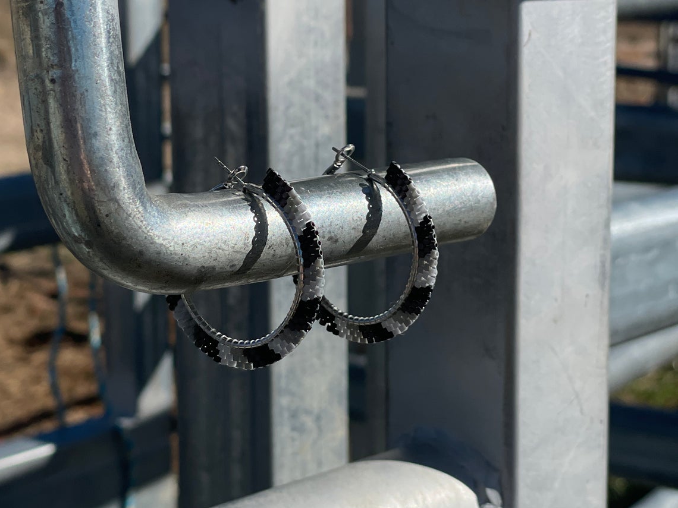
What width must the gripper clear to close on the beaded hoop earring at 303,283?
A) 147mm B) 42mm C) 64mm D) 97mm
B
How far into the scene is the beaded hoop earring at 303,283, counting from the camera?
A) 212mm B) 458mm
B
